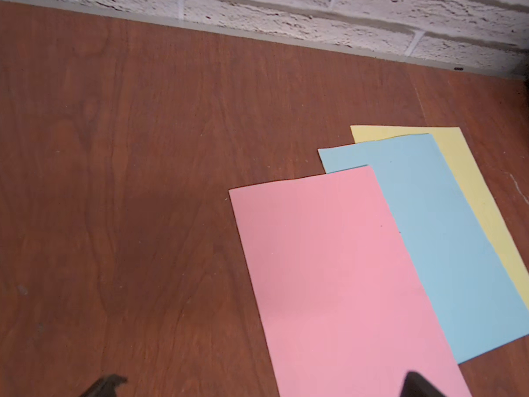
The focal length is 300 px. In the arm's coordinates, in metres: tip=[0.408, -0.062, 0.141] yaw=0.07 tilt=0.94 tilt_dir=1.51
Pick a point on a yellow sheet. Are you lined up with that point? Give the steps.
Yellow sheet: pixel (485, 210)
Going straight down, the gripper lands at: (229, 378)
Error right in the image ≈ 0.266 m
Error up in the image ≈ 0.148 m
Image right, in the arm's axes = (cos(yaw), sin(yaw)) = (cos(0.07), sin(0.07)) = (0.998, 0.070)
Image up, in the arm's axes = (-sin(yaw), cos(yaw)) = (-0.070, 0.998)
Move = error right * image right + error up * image up = 0.266 * (0.998, 0.070) + 0.148 * (-0.070, 0.998) = (0.255, 0.166) m
Target = tip + move = (0.408, -0.062) + (0.255, 0.166) = (0.663, 0.104) m
Distance to move = sqrt(0.255^2 + 0.166^2) = 0.304 m
Lined up (within 0.02 m)? 0.304 >= 0.02, so no
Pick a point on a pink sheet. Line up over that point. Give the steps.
Pink sheet: pixel (339, 301)
Going straight down, the gripper lands at: (229, 378)
Error right in the image ≈ 0.089 m
Error up in the image ≈ 0.053 m
Image right, in the arm's axes = (cos(yaw), sin(yaw)) = (cos(0.07), sin(0.07)) = (0.998, 0.070)
Image up, in the arm's axes = (-sin(yaw), cos(yaw)) = (-0.070, 0.998)
Move = error right * image right + error up * image up = 0.089 * (0.998, 0.070) + 0.053 * (-0.070, 0.998) = (0.085, 0.059) m
Target = tip + move = (0.408, -0.062) + (0.085, 0.059) = (0.493, -0.003) m
Distance to move = sqrt(0.085^2 + 0.059^2) = 0.103 m
Lined up before the move (within 0.02 m)? 0.103 >= 0.02, so no
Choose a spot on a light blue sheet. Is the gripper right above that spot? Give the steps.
Light blue sheet: pixel (447, 242)
Going straight down, the gripper lands at: (229, 378)
Error right in the image ≈ 0.209 m
Error up in the image ≈ 0.110 m
Image right, in the arm's axes = (cos(yaw), sin(yaw)) = (cos(0.07), sin(0.07)) = (0.998, 0.070)
Image up, in the arm's axes = (-sin(yaw), cos(yaw)) = (-0.070, 0.998)
Move = error right * image right + error up * image up = 0.209 * (0.998, 0.070) + 0.110 * (-0.070, 0.998) = (0.201, 0.124) m
Target = tip + move = (0.408, -0.062) + (0.201, 0.124) = (0.609, 0.062) m
Distance to move = sqrt(0.201^2 + 0.124^2) = 0.236 m
Lined up (within 0.02 m)? 0.236 >= 0.02, so no
